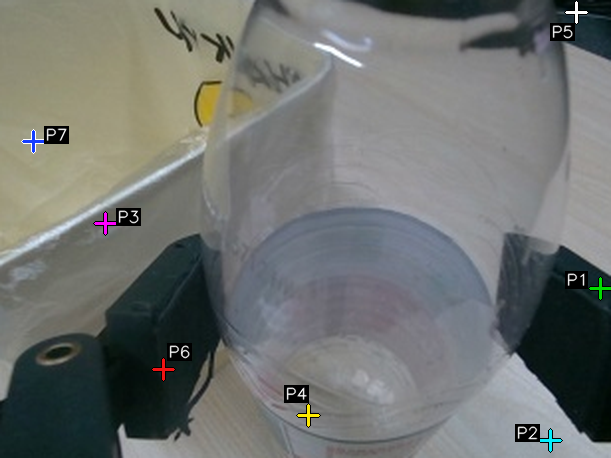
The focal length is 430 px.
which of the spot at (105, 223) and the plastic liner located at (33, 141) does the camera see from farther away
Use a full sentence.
When the spot at (105, 223) and the plastic liner located at (33, 141) are compared by camera distance, the farther is the plastic liner located at (33, 141).
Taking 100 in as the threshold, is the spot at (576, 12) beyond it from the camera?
No.
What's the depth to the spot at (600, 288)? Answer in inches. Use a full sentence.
The spot at (600, 288) is at a depth of 2.8 in.
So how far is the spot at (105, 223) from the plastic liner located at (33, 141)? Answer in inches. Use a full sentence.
The distance separating the spot at (105, 223) and the plastic liner located at (33, 141) is roughly 6.5 in.
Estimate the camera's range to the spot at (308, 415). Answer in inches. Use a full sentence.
From where the picture was taken, the spot at (308, 415) is about 3.1 in away.
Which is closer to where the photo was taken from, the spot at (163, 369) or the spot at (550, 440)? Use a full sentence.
Out of the spot at (163, 369) and the spot at (550, 440), closest to the camera is the spot at (163, 369).
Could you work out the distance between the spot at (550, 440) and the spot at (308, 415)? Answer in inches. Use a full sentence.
Measured point to point, the spot at (550, 440) and the spot at (308, 415) are 7.2 in apart.
